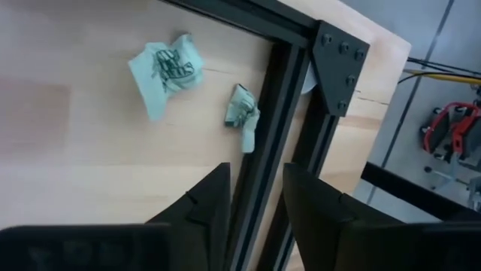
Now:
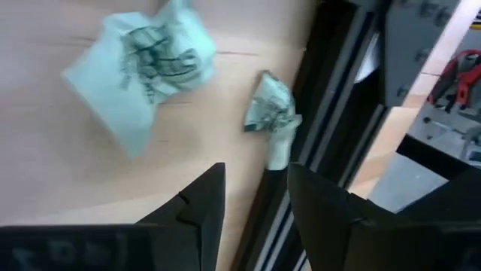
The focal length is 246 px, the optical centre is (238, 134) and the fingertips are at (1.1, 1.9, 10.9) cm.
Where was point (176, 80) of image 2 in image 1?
[180, 81]
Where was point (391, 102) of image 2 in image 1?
[335, 112]
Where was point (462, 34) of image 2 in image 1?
[398, 73]
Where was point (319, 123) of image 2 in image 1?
[277, 120]
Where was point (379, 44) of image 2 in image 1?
[313, 70]
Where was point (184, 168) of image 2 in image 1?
[182, 147]
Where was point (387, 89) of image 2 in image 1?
[327, 101]
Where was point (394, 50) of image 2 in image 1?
[326, 74]
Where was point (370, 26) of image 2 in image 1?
[304, 58]
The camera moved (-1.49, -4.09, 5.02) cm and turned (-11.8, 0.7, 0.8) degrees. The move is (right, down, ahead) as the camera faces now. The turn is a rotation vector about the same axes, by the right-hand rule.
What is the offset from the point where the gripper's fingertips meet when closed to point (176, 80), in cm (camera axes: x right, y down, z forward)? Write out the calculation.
Same point in image 1: (180, 81)
Lens distortion: small
With the camera's turn undone = (180, 81) rotated by (11.8, -0.7, -0.8) degrees = (171, 25)
Disparity in y = 25 - 80 = -55 px
Pixels from centre = 25 - 134 = -109 px
Depth = (focal length * move down - pixels from centre * move ahead) / disparity = (246 * (-4.09) - (-109) * 5.02) / (-55) = (-1006.14 - (-547.18)) / (-55) = -458.96 / (-55) = 8.3 cm
Right of the camera = (x - centre x) * depth / focal length = (176 - 238) * 8.3 / 246 = -2.1 cm
Down from the camera = (y - centre y) * depth / focal length = (80 - 134) * 8.3 / 246 = -1.8 cm
Offset = (right, down, depth) - fingertips = (-2.1, -1.8, 8.3) - (1.1, 1.9, 10.9) = (-3.2, -3.7, -2.6) cm
Between the fingers? no
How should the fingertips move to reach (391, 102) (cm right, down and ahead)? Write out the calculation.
Same point in image 1: (335, 112)
Lens distortion: small
With the camera's turn undone = (335, 112) rotated by (11.8, -0.7, -0.8) degrees = (335, 58)
Disparity in x = 335 - 391 = -56 px
Pixels from centre = 335 - 238 = 97 px
Depth = (focal length * move right - pixels from centre * move ahead) / disparity = (246 * (-1.49) - 97 * 5.02) / (-56) = (-366.54 - 486.94) / (-56) = -853.48 / (-56) = 15.2 cm
Right of the camera = (x - centre x) * depth / focal length = (391 - 238) * 15.2 / 246 = 9.5 cm
Down from the camera = (y - centre y) * depth / focal length = (102 - 134) * 15.2 / 246 = -2.0 cm
Offset = (right, down, depth) - fingertips = (9.5, -2.0, 15.2) - (1.1, 1.9, 10.9) = (8.4, -3.9, 4.3) cm
Between the fingers? no
